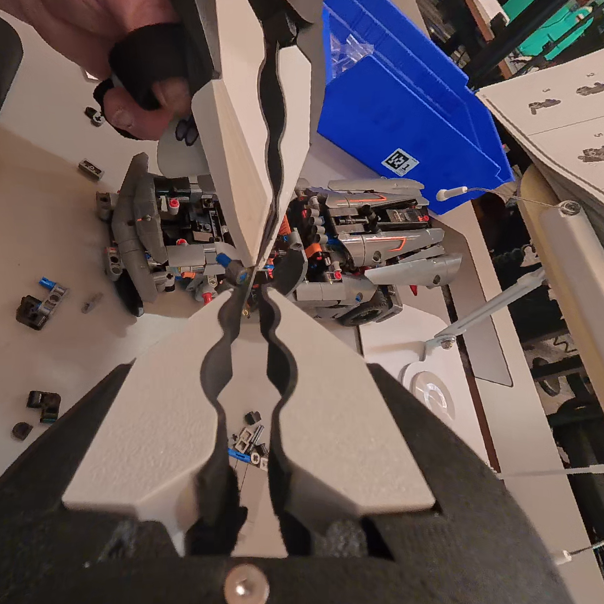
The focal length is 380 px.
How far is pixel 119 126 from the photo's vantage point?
0.192m

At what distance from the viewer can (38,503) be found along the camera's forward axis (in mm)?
55

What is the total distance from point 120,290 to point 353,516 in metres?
0.222

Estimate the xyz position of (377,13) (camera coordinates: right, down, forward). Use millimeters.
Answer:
(98, -399, 578)

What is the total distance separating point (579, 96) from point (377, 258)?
0.719ft

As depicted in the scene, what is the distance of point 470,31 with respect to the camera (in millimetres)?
2698

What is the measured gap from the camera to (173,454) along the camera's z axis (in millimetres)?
67

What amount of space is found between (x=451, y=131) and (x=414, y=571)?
20.95 inches

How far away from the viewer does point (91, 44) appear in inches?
7.38

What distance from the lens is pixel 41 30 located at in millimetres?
187

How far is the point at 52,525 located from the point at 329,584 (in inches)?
1.69

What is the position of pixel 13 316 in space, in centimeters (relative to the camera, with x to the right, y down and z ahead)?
(-16.4, 0.8, 19.4)

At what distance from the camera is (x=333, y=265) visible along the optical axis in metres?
0.315

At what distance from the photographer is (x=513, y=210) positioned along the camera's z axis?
7.621ft

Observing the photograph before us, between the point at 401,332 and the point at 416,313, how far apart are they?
48mm

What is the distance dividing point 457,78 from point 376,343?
499 mm

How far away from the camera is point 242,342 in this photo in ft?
0.950

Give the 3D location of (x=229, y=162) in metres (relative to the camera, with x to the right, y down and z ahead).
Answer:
(-0.027, -0.050, 0.139)
